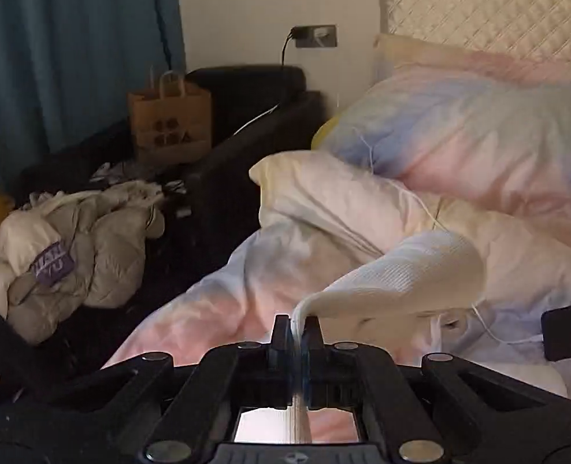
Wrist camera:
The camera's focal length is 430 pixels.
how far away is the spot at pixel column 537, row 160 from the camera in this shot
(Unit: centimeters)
About 70.0 centimeters.

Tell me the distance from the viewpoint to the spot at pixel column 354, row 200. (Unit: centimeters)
About 74.6 centimeters.

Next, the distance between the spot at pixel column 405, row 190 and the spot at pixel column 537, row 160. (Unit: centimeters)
About 27.3 centimeters.

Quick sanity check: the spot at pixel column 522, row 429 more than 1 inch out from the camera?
Yes.

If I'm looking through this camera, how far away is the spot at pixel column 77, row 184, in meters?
About 1.120 meters.

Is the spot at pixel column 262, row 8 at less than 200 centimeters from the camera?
Yes.

